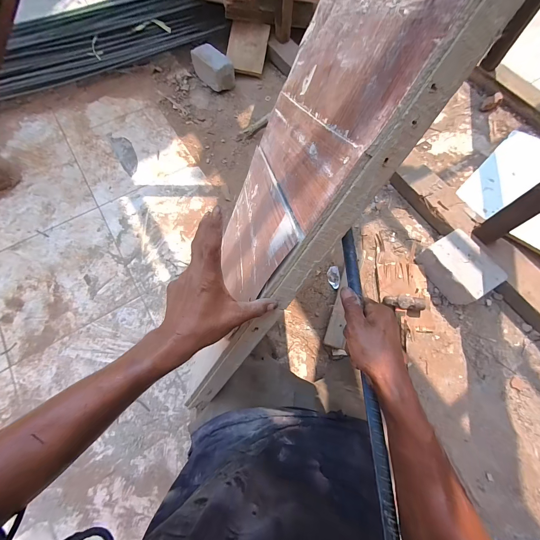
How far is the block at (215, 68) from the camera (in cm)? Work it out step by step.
Edge pixels: (196, 47), (231, 89)
Actual size ≈ 24.9 cm
Size in pixels = sqrt((231 - 196)^2 + (89 - 47)^2) = 55 px
Focal length ≈ 270 px
Distance = focal length * actual size / size in pixels = 270 * 24.9 / 55 = 122.2 cm
